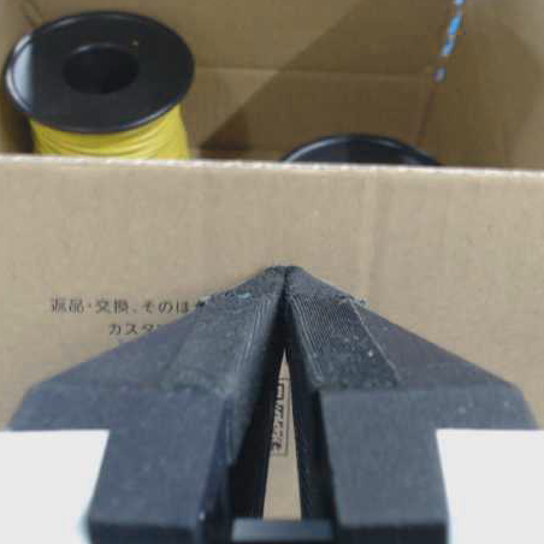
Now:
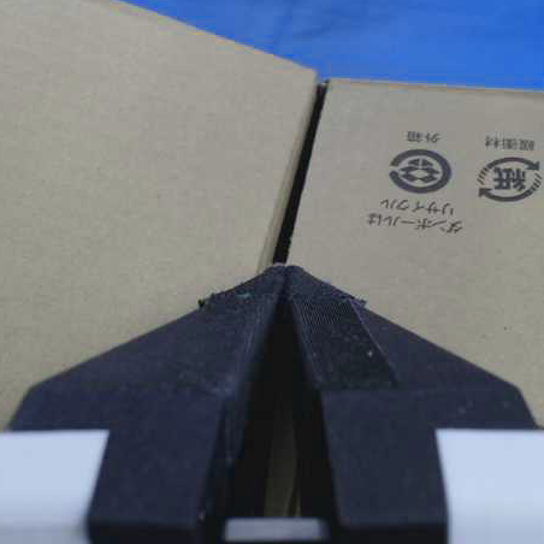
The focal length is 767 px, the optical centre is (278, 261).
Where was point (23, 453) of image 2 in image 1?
on the gripper
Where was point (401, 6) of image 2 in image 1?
out of view
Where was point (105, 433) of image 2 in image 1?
on the gripper
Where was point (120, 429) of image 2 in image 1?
on the gripper
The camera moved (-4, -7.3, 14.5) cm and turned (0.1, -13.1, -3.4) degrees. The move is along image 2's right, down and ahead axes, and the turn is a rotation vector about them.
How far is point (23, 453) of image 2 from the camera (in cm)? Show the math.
In image 1: it moves with the camera, so can't triangulate
Estimated depth ≈ 6.9 cm
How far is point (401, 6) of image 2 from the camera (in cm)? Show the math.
In image 1: out of view, so can't triangulate
Estimated depth ≈ 42.2 cm
